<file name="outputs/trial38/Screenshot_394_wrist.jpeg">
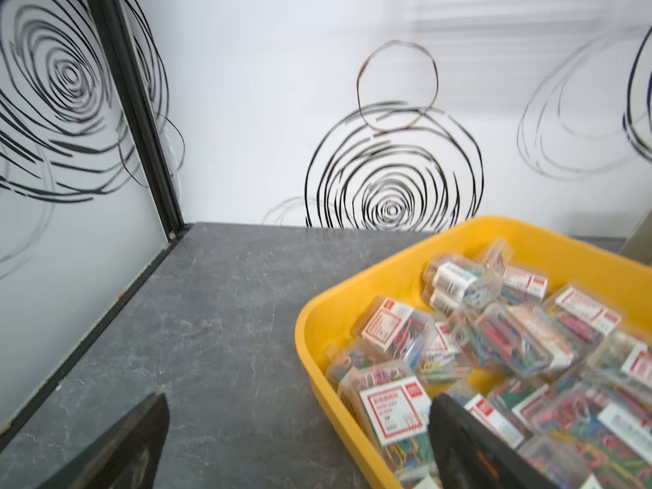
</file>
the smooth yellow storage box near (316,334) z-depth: 26.5 centimeters
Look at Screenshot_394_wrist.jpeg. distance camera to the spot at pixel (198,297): 35.3 centimeters
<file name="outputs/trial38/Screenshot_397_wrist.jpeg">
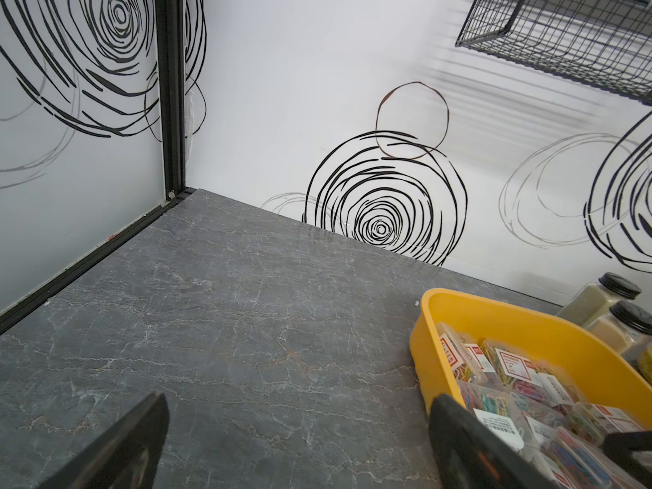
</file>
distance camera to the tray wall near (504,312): 37.5 centimeters
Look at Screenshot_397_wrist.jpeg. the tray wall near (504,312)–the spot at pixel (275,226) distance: 36.2 centimeters
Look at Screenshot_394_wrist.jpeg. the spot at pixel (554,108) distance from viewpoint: 44.8 centimeters
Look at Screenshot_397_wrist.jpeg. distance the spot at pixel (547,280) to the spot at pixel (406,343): 40.8 centimeters
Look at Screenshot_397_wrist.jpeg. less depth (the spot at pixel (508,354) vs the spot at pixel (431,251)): The spot at pixel (508,354)
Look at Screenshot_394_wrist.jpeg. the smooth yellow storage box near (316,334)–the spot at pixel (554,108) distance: 47.8 centimeters
